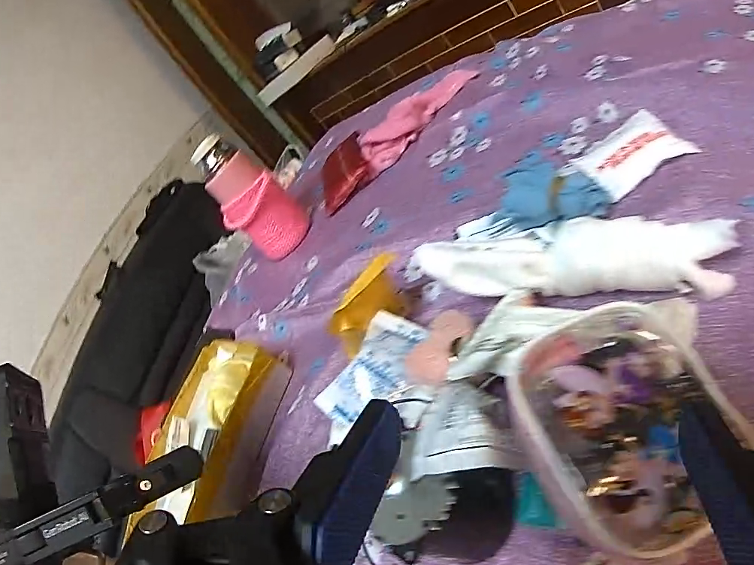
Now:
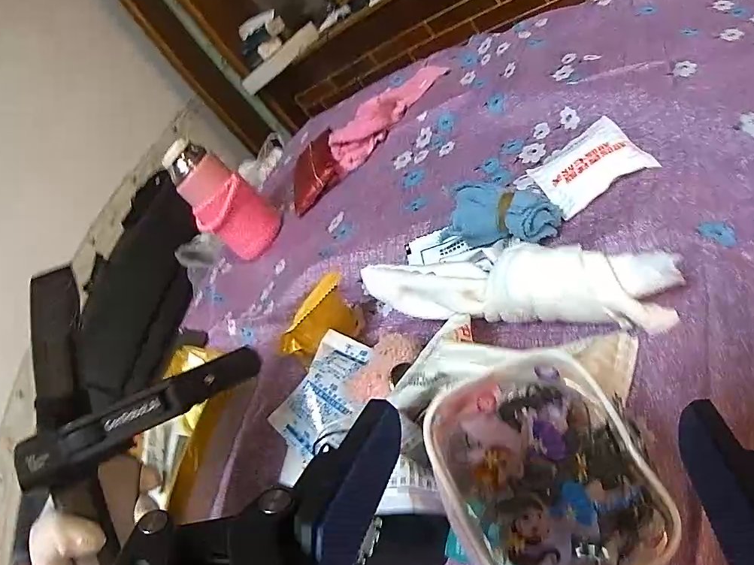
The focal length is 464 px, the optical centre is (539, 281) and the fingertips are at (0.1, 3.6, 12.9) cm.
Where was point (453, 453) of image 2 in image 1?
[541, 401]
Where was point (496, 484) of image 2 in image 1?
[586, 429]
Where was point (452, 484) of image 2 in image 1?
[541, 431]
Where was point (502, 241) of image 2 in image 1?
[554, 222]
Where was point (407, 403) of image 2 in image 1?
[472, 370]
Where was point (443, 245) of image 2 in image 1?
[494, 228]
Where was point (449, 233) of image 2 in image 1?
[501, 215]
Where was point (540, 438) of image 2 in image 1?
[624, 385]
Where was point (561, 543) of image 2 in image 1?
[653, 484]
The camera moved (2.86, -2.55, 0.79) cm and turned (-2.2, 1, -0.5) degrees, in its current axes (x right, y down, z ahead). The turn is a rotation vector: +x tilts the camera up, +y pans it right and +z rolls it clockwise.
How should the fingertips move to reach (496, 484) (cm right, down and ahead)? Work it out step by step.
In image 1: (586, 429)
Lens distortion: small
Corrected for the turn = (586, 429) rotated by (2.2, -1, 0.5) degrees = (576, 410)
Disparity in x = 576 - 496 = 80 px
Pixels from centre = 576 - 539 = 37 px
Depth = (focal length * move right - pixels from centre * move ahead) / disparity = (464 * 2.86 - 37 * 0.79) / 80 = (1327.04 - 29.23) / 80 = 1297.81 / 80 = 16.2 cm
Right of the camera ≈ -1.6 cm
Down from the camera ≈ 7.6 cm
Offset = (right, down, depth) - fingertips = (-1.6, 7.6, 16.2) - (0.1, 3.6, 12.9) = (-1.7, 4.0, 3.3) cm
Is that point where the fingertips would close? no
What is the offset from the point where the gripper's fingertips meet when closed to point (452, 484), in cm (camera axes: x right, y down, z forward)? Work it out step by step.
In image 1: (541, 431)
Lens distortion: too large to triangulate
Depth ≈ 15.1 cm
Right of the camera ≈ -3.1 cm
Down from the camera ≈ 7.2 cm
Offset = (right, down, depth) - fingertips = (-3.1, 7.2, 15.1) - (0.1, 3.6, 12.9) = (-3.2, 3.6, 2.2) cm
Is that point where the fingertips would close? no
